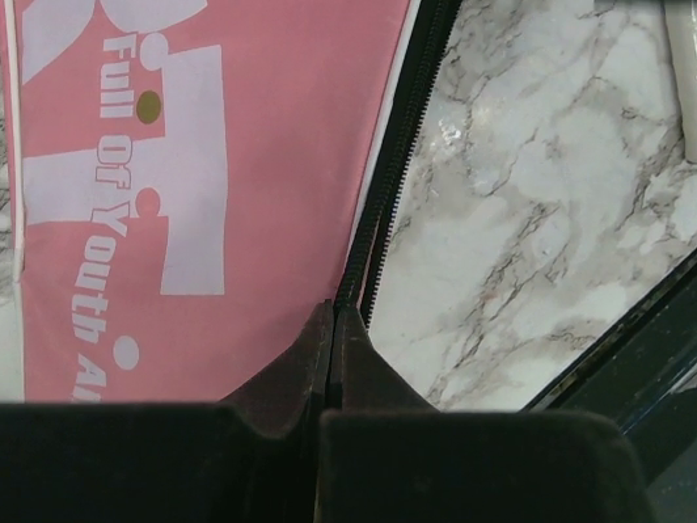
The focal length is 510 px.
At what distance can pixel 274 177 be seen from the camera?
15.8 centimetres

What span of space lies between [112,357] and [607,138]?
324 millimetres

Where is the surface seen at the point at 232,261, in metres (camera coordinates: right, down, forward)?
(-0.037, 0.000, 0.165)

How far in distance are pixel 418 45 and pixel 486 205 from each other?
0.663 feet

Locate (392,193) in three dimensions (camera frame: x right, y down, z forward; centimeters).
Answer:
(1.3, -2.0, 14.7)

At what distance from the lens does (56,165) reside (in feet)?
0.671

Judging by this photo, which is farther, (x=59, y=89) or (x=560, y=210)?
(x=560, y=210)

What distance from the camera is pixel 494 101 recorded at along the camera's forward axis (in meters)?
0.315

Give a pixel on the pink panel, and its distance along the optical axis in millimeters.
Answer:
(199,129), 170 millimeters

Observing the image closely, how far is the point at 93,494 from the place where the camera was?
0.103 ft

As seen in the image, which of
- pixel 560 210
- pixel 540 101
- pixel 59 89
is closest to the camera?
pixel 59 89

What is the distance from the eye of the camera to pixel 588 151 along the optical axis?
33.9 cm

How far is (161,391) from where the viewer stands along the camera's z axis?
0.179m

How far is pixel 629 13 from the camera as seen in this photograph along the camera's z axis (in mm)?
322

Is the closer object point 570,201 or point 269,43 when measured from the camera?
point 269,43

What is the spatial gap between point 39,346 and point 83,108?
102 mm

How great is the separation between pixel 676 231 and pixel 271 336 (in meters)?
0.345

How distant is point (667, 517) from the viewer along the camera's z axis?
439 millimetres
